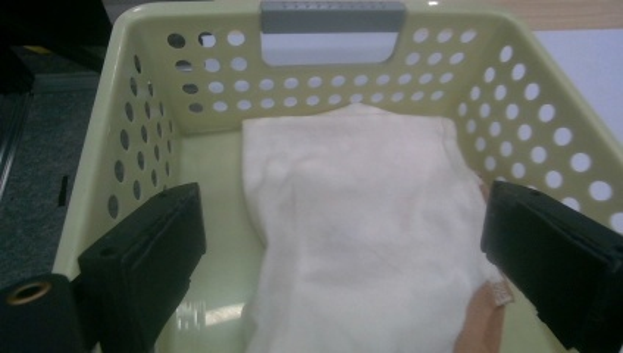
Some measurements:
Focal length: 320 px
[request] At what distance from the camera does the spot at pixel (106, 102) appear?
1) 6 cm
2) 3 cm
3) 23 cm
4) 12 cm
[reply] 4) 12 cm
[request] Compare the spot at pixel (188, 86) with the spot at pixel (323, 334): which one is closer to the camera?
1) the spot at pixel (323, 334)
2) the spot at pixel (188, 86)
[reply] 1) the spot at pixel (323, 334)
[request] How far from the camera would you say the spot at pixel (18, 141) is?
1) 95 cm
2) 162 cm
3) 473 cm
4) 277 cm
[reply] 1) 95 cm
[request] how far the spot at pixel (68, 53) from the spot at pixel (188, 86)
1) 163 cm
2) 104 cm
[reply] 2) 104 cm
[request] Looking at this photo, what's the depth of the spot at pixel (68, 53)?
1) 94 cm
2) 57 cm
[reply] 1) 94 cm
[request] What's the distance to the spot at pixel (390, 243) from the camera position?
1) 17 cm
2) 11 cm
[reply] 1) 17 cm
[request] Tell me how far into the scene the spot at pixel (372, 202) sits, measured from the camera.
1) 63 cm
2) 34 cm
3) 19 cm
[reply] 3) 19 cm
